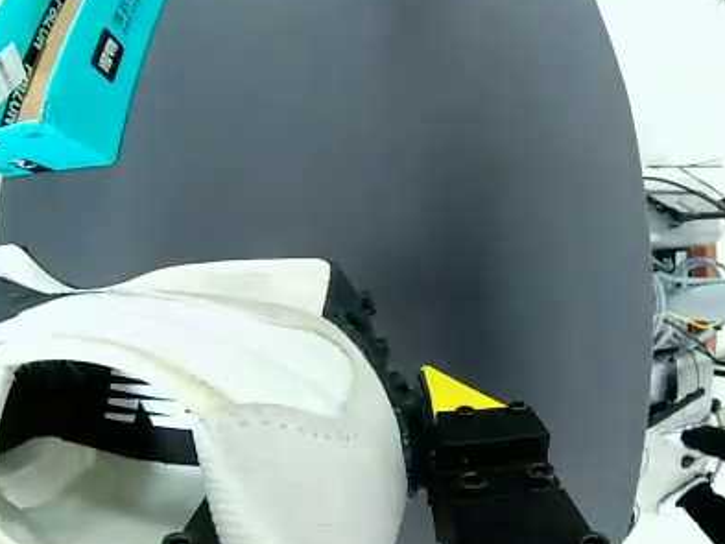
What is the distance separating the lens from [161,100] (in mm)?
431

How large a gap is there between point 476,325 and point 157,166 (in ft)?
1.379

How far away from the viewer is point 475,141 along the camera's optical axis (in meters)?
0.413

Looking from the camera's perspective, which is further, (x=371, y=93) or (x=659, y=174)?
(x=659, y=174)

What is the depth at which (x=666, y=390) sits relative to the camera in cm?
78.1

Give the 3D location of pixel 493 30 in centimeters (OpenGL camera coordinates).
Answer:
(17.1, 31.4, -41.9)

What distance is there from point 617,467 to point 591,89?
506 mm

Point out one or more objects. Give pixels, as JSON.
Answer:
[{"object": "shoe", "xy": [281, 489]}]

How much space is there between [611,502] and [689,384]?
26.39 inches

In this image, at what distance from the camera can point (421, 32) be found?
1.386 ft

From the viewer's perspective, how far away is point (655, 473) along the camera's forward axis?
1056 mm

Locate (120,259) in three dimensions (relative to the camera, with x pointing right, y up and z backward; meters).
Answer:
(-0.302, 0.007, -0.421)

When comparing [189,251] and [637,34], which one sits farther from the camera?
[637,34]

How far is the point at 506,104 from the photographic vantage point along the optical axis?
41.3 centimetres

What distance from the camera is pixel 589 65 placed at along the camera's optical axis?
411 millimetres

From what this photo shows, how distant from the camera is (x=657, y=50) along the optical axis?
120.5 cm

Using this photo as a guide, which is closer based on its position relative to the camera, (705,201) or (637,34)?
(705,201)

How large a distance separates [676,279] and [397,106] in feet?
2.740
